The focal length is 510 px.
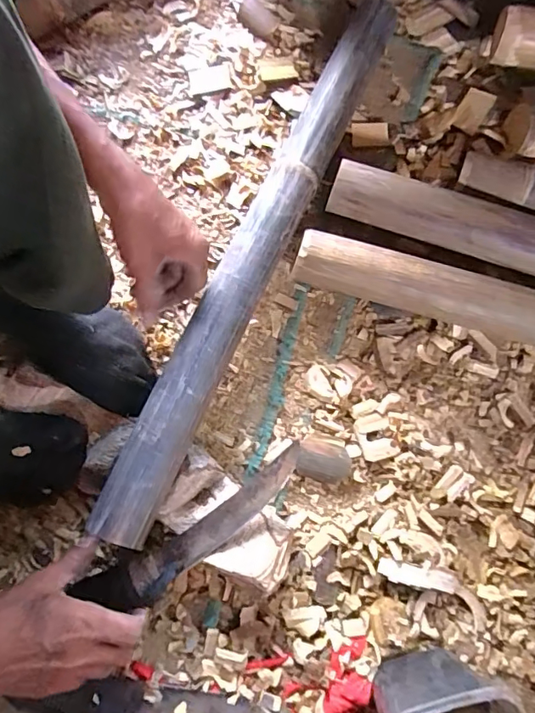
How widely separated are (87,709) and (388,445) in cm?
39.4

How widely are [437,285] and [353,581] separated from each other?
0.32m

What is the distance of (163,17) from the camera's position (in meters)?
0.60

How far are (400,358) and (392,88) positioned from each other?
1.125 feet

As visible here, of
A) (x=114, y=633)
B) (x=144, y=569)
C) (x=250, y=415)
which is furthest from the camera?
(x=250, y=415)

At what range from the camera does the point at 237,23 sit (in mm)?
612

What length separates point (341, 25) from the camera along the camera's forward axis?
629 millimetres

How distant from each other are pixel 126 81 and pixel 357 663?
27.58 inches

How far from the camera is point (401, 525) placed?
55.9cm

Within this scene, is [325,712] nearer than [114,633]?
No

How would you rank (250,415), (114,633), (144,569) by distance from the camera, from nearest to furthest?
(114,633)
(144,569)
(250,415)

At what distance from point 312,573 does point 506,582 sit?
206 mm

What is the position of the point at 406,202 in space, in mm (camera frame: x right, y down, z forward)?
(148, -167, 542)

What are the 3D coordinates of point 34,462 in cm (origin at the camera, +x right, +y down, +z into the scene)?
(-22.9, 10.2, 49.6)

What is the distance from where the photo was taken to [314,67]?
61.7 cm

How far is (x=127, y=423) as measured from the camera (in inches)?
20.31

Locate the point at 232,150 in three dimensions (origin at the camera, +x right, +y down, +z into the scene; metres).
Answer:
(-0.043, -0.251, 0.598)

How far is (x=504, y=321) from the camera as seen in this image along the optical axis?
0.55 meters

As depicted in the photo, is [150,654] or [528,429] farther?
[528,429]

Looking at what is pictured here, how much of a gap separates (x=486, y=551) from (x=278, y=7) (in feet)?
2.27

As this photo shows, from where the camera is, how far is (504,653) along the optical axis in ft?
1.83

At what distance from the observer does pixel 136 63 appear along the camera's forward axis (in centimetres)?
60.9
